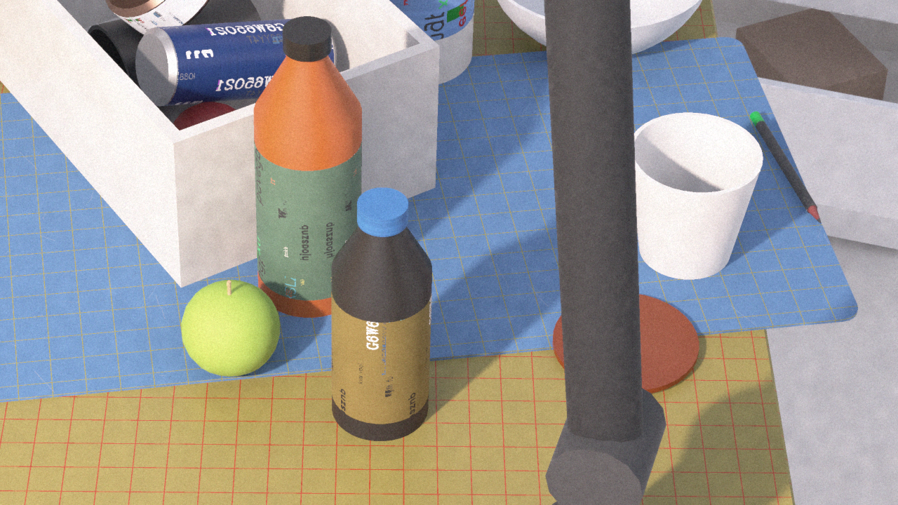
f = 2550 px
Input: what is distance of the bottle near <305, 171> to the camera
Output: 158 cm
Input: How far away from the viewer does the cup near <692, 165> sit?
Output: 172 cm
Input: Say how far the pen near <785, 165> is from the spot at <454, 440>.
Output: 36 cm
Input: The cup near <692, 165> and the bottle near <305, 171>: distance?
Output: 29 cm
